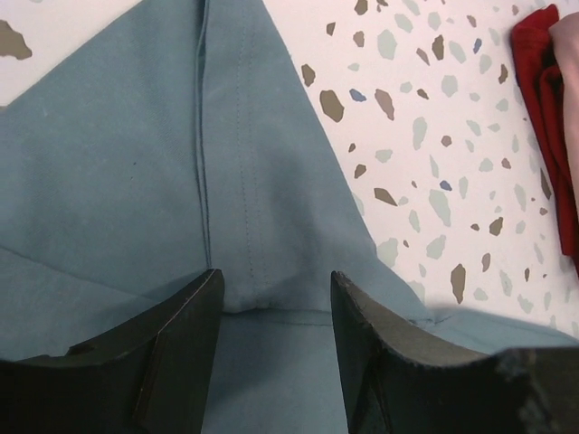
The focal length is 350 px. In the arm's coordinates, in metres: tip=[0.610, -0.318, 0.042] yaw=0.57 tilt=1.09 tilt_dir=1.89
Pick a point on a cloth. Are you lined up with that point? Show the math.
Cloth: pixel (539, 79)
Going straight down, the gripper lands at: (260, 279)
Gap right in the picture ≈ 0.232 m
Gap up in the picture ≈ 0.162 m
Picture right, in the arm's axes = (cos(yaw), sin(yaw)) = (cos(0.57), sin(0.57)) = (0.842, 0.540)
Picture up, in the arm's axes = (-sin(yaw), cos(yaw)) = (-0.540, 0.842)
Move = gap right × picture right + gap up × picture up = 0.232 × (0.842, 0.540) + 0.162 × (-0.540, 0.842) = (0.108, 0.262) m
New position = tip + move = (0.610, -0.318) + (0.108, 0.262) = (0.718, -0.056) m
Distance to move = √(0.108² + 0.262²) = 0.283 m
Lined up (within 0.02 m)? 0.283 ≥ 0.02, so no
